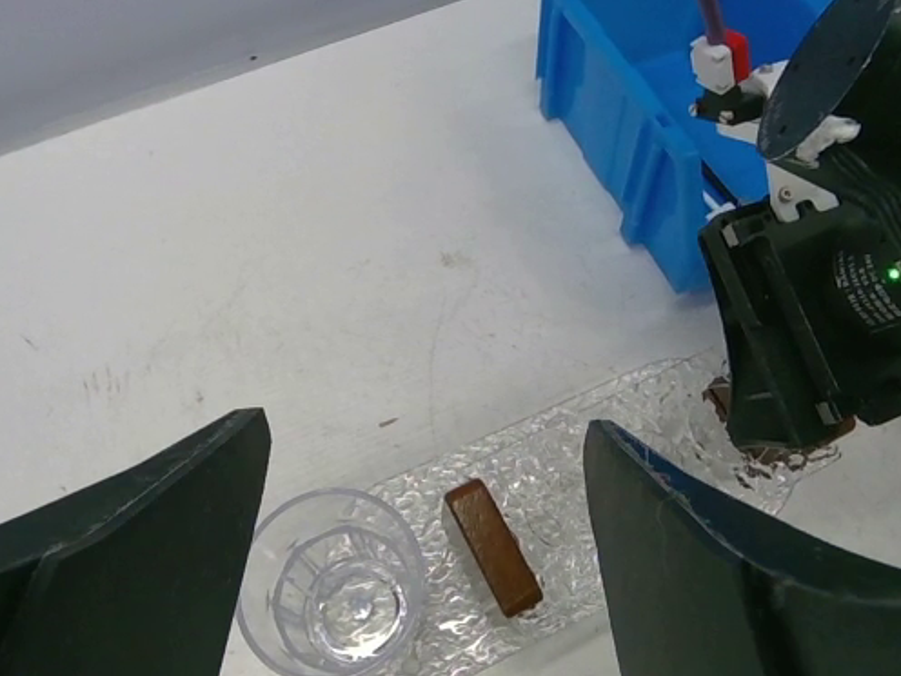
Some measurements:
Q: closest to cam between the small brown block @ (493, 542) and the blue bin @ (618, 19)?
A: the small brown block
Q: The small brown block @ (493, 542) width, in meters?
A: 0.019 m
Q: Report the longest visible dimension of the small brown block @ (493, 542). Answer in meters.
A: 0.057 m
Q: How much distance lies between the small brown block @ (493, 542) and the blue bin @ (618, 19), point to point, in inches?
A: 16.7 in
